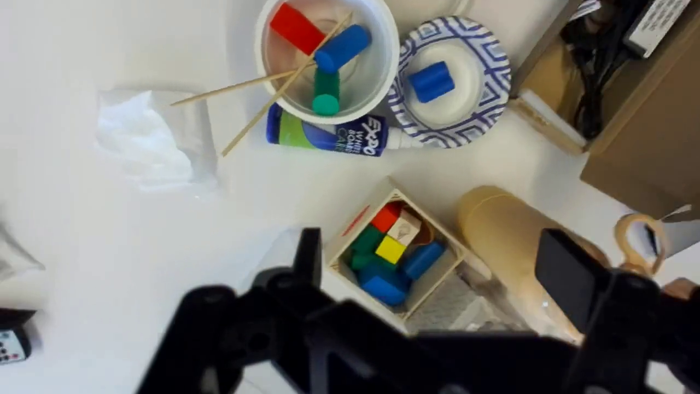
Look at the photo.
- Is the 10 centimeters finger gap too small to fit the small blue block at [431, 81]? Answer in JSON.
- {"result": false}
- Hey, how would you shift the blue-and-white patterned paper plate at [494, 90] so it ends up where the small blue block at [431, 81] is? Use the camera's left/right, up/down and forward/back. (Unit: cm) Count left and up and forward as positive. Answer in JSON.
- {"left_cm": 8.2, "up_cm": 0.6, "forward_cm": -1.6}
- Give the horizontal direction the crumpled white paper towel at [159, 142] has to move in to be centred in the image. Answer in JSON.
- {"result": "right"}
